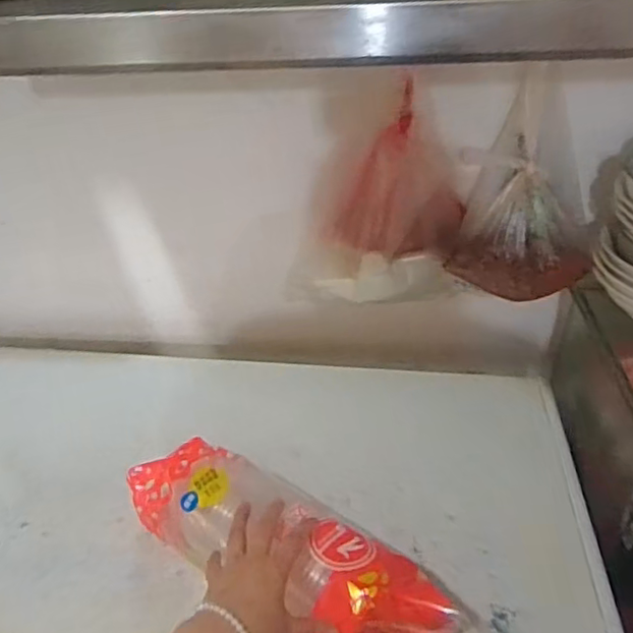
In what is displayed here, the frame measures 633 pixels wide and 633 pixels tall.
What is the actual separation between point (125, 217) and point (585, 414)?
0.721 m

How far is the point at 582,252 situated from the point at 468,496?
35.2 cm

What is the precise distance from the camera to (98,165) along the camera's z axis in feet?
2.886

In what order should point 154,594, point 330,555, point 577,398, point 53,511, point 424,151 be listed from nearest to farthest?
point 330,555 < point 154,594 < point 53,511 < point 424,151 < point 577,398

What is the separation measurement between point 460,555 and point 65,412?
1.721ft

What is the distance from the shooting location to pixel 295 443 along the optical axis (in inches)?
32.49

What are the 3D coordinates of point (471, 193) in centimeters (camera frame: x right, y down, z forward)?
(20.8, -16.6, 84.2)

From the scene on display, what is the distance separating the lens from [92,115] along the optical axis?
825 millimetres

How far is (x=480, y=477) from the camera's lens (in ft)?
2.537

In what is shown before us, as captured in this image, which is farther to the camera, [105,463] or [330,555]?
[105,463]

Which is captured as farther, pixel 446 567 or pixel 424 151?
pixel 424 151

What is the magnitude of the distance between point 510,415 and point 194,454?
432 mm

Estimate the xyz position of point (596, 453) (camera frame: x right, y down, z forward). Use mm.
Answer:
(368, 180, 840)

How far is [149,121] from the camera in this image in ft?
2.798

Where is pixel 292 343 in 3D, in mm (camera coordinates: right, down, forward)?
(-40, 43, 1010)

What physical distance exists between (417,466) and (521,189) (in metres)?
0.370

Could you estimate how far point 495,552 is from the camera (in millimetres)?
693

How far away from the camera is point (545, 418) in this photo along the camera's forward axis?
2.762 ft

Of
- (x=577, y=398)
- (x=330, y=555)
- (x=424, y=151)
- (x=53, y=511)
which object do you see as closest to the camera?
(x=330, y=555)

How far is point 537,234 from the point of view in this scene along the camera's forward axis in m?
0.794

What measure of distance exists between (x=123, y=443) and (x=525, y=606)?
50.9cm

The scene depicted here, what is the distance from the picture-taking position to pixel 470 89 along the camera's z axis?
77.3 centimetres

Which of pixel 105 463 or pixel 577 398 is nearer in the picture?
pixel 105 463
